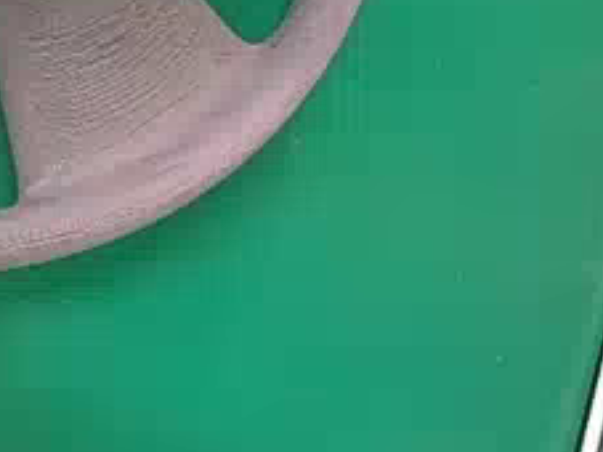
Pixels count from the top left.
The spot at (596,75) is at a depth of 394 mm.
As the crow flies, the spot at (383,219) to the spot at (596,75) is 186 mm.
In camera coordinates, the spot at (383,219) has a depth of 313 mm.
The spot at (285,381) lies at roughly 288 mm from the camera.
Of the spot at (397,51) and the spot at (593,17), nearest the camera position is the spot at (397,51).
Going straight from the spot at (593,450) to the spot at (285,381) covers 239 mm.
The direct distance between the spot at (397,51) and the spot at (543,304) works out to 183 mm.
